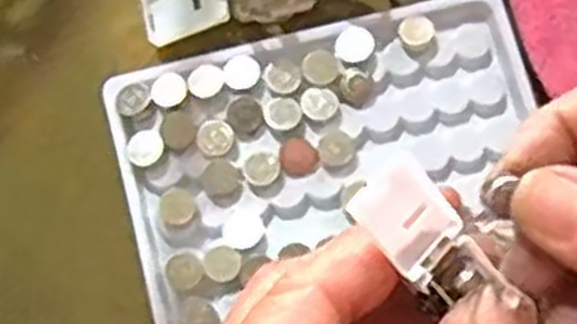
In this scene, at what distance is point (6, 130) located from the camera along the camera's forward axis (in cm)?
30.9

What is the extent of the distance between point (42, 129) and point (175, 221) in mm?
54

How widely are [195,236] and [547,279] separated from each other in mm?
114

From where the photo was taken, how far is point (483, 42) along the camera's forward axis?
312 mm

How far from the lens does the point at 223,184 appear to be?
29.8 cm

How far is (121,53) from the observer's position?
1.025 feet

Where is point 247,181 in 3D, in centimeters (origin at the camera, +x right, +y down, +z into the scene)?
(-1.2, 0.6, 29.5)

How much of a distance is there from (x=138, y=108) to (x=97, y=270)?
2.03 inches

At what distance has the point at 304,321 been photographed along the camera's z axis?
21.4cm

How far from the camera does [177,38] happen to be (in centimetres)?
30.7

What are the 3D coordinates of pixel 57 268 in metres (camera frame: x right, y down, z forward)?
(-0.071, 0.033, 0.300)

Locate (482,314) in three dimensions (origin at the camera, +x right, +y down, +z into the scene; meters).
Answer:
(0.045, 0.035, 0.225)

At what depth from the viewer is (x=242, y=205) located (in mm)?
297

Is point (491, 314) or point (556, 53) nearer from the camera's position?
point (491, 314)

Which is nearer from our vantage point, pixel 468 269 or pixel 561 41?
pixel 468 269

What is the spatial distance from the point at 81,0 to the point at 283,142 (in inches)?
3.25

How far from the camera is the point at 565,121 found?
232 millimetres

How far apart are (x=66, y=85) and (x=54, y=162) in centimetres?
2.5

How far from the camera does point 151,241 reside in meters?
0.294

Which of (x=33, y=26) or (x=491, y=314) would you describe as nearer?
(x=491, y=314)

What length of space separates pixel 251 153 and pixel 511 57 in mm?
89
